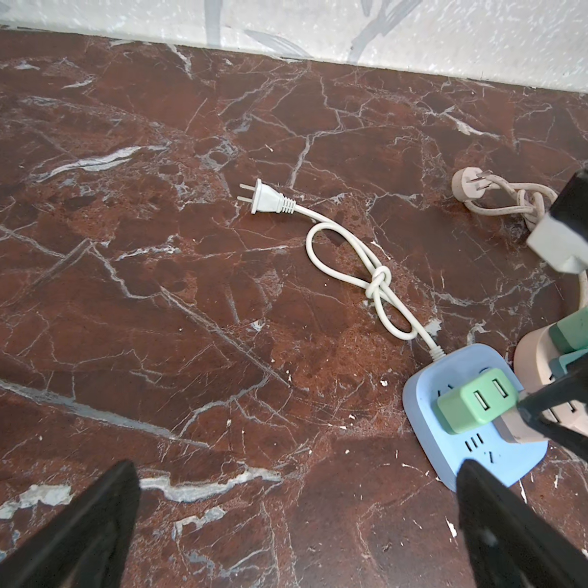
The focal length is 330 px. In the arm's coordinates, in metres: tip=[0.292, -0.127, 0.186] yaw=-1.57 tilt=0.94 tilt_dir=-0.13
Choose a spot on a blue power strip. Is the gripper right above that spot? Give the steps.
Blue power strip: at (481, 446)
Spot straight below the gripper: (252, 475)
Error right in the picture ≈ 0.174 m
Error up in the picture ≈ 0.019 m
Picture right, in the arm's axes = (cos(yaw), sin(yaw)) = (cos(-1.57), sin(-1.57)) = (0.001, -1.000)
Picture up, in the arm's axes = (-sin(yaw), cos(yaw)) = (1.000, 0.001)
Move = error right × picture right + error up × picture up = 0.174 × (0.001, -1.000) + 0.019 × (1.000, 0.001) = (0.019, -0.174) m
Target = tip + move = (0.292, -0.127) + (0.019, -0.174) = (0.311, -0.301) m
Distance to move = √(0.019² + (-0.174)²) = 0.175 m
Lined up (within 0.02 m)? 0.175 ≥ 0.02, so no
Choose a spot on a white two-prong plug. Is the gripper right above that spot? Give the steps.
White two-prong plug: at (468, 182)
Spot straight below the gripper: (252, 475)
Error right in the picture ≈ 0.225 m
Error up in the picture ≈ 0.275 m
Picture right, in the arm's axes = (cos(yaw), sin(yaw)) = (cos(-1.57), sin(-1.57)) = (0.001, -1.000)
Picture up, in the arm's axes = (-sin(yaw), cos(yaw)) = (1.000, 0.001)
Move = error right × picture right + error up × picture up = 0.225 × (0.001, -1.000) + 0.275 × (1.000, 0.001) = (0.275, -0.225) m
Target = tip + move = (0.292, -0.127) + (0.275, -0.225) = (0.567, -0.352) m
Distance to move = √(0.275² + (-0.225)²) = 0.355 m
Lined up (within 0.02 m)? 0.355 ≥ 0.02, so no
